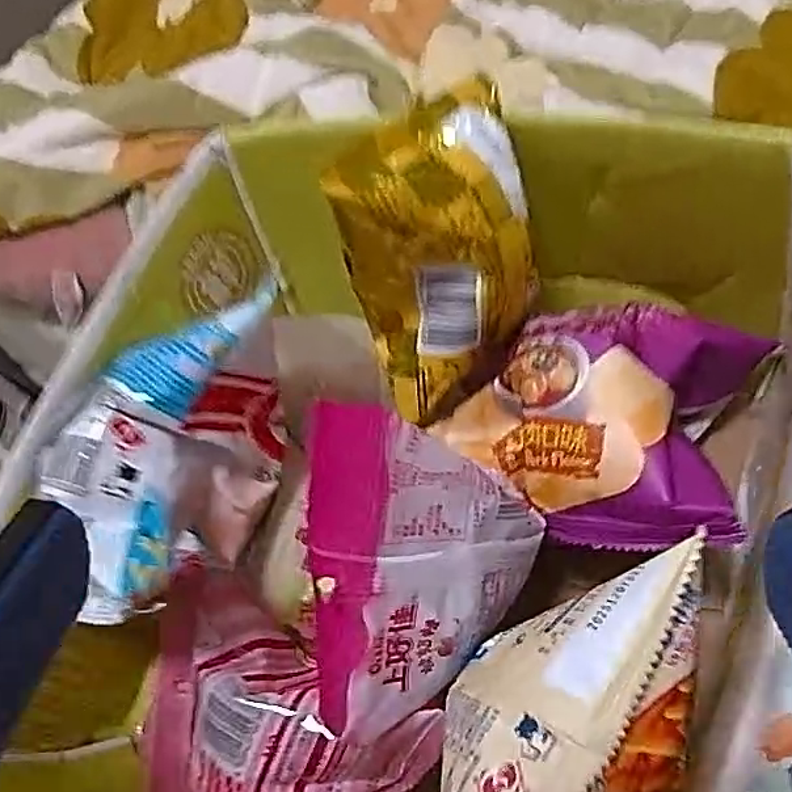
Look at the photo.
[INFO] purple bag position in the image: 603,426
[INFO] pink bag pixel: 407,571
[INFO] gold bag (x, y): 433,256
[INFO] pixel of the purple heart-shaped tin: not visible
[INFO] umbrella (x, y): no umbrella in this image
